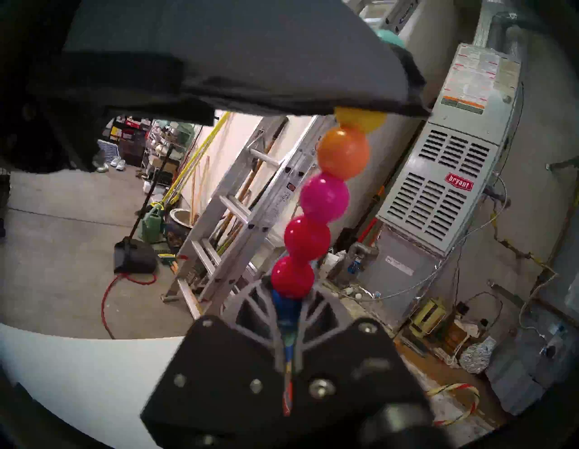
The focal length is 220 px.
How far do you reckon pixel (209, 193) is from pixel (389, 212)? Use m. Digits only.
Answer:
1.63
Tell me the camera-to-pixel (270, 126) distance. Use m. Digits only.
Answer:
1.21
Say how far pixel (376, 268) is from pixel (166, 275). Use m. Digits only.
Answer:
1.44
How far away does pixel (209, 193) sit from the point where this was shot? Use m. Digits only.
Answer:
2.08
